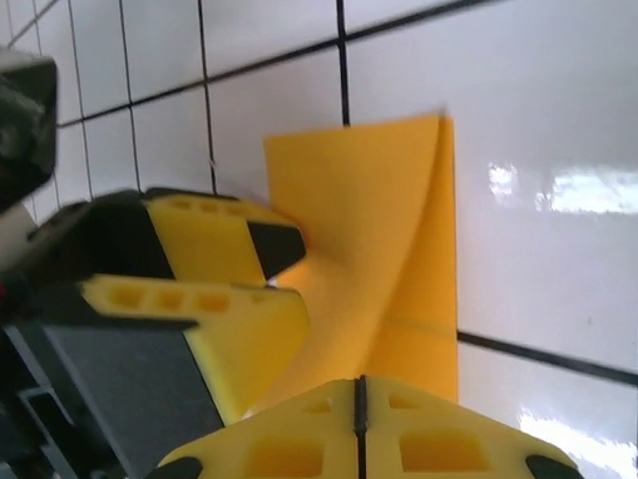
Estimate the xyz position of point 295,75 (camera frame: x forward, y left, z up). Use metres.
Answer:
(0.197, 0.009, 0.066)

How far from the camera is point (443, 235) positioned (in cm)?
15.4

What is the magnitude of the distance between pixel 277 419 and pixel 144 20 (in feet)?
0.933

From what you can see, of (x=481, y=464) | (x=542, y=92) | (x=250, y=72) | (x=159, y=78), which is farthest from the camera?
(x=159, y=78)

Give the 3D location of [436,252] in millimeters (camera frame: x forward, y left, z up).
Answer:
(157, -38, -4)

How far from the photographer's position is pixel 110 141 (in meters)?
0.360

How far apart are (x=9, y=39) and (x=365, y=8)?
21.23 inches

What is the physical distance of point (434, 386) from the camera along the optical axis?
0.166 metres

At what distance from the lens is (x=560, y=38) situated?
0.386 feet

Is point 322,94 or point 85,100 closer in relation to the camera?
point 322,94

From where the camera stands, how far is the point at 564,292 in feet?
0.418

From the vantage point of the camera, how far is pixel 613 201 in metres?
0.115

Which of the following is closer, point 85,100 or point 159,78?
point 159,78

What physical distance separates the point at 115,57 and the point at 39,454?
26.2 centimetres

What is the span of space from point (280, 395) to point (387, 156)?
13.2cm

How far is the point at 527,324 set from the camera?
0.449 ft

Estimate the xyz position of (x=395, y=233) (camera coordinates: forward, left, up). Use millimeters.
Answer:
(169, -26, 2)

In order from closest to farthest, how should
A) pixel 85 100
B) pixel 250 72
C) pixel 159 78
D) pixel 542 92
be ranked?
1. pixel 542 92
2. pixel 250 72
3. pixel 159 78
4. pixel 85 100

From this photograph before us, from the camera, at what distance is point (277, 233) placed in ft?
0.659

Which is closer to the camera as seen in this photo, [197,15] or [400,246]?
[400,246]

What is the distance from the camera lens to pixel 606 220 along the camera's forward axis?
117mm

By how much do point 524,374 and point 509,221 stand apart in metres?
0.044

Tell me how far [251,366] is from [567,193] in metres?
0.098
